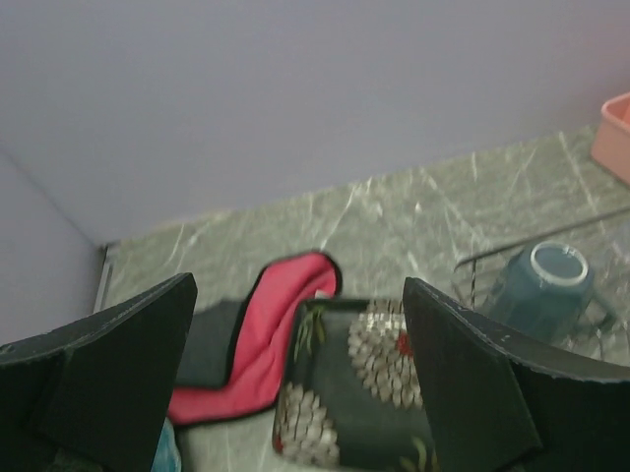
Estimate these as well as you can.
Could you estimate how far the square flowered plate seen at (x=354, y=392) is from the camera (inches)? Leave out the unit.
17.2
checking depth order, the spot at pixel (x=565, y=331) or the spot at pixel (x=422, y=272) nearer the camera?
spot at pixel (x=565, y=331)
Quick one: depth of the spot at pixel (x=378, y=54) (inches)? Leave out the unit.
19.9
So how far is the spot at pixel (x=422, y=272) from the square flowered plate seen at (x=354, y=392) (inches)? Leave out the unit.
7.4
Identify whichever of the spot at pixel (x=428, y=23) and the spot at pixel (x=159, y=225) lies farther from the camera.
spot at pixel (x=159, y=225)
